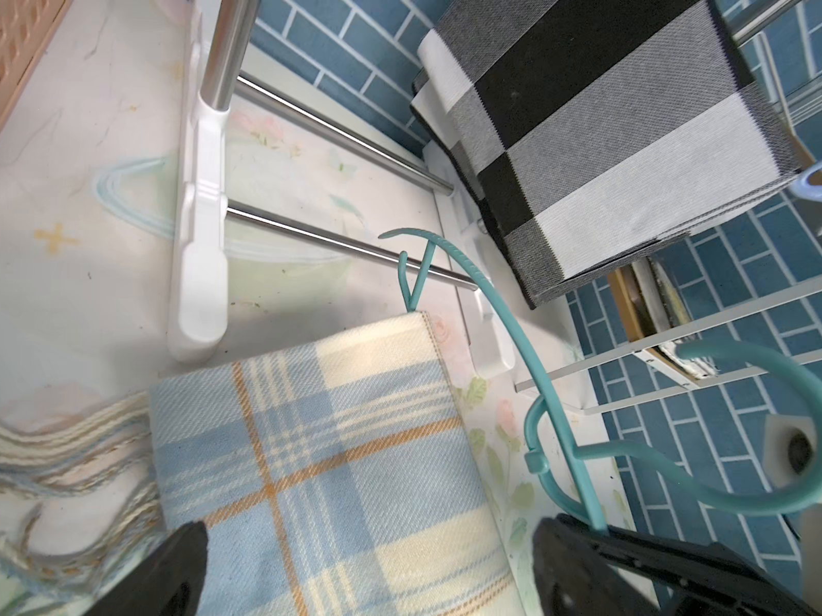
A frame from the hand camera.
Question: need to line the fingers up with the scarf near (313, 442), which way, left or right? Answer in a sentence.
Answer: To line up with the scarf, the gripper must shift left.

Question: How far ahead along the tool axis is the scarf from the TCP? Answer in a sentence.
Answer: Along the tool axis, the scarf sits beyond the tool tip by 0.094m.

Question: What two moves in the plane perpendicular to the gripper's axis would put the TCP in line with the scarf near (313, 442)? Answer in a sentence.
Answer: The alignment correction needed for the scarf near (313, 442) in the gripper frame is 0.033m to the left and 0.063m down.

